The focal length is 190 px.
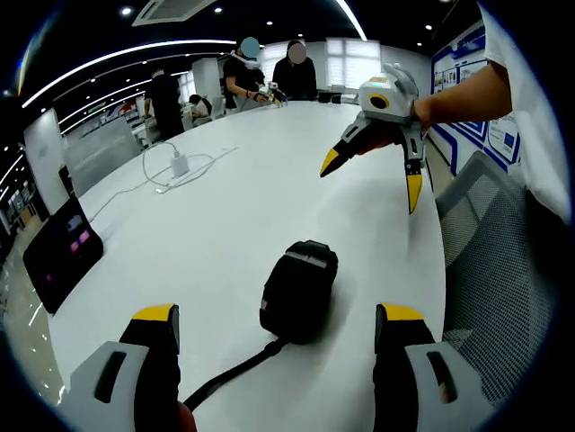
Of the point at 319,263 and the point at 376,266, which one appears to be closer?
the point at 319,263

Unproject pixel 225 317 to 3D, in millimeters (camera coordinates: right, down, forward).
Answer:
(-64, 108, 184)

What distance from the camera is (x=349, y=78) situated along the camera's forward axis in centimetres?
391.7

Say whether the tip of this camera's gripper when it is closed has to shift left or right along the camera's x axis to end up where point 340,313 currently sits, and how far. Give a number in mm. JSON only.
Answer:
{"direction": "right", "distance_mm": 58}

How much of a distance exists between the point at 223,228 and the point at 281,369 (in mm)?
223

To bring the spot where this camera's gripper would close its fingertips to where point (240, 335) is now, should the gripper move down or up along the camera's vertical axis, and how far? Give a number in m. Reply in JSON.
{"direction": "down", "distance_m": 0.061}

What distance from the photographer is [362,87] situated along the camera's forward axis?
0.188m

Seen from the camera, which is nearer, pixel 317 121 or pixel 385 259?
pixel 385 259

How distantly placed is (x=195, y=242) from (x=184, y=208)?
0.111m

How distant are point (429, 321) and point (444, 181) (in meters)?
2.512

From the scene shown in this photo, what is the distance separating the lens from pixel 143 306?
0.608ft

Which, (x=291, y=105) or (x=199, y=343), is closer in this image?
(x=199, y=343)

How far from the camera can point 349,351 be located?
0.482 ft

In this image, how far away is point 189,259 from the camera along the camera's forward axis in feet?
0.815

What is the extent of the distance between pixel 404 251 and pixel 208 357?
0.930ft

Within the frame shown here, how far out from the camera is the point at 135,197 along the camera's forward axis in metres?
0.409

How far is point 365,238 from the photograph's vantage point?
0.259 metres

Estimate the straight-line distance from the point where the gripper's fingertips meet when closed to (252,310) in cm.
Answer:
9.4

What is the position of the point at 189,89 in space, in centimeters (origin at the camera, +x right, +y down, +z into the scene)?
(-309.8, -428.9, 464.0)

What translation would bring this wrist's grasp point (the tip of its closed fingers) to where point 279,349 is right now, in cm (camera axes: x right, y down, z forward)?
(-0.7, 6.8, 3.9)

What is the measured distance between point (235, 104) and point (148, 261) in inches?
59.95

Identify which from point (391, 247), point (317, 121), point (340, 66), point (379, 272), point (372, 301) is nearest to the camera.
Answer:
point (372, 301)

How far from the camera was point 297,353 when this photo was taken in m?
0.152

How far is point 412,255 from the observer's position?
0.226m

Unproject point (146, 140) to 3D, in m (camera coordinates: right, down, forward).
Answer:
(-2.148, -1.243, 2.253)

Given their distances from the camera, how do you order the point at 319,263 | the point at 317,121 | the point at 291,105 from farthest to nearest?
1. the point at 291,105
2. the point at 317,121
3. the point at 319,263

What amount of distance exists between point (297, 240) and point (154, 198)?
0.370 metres
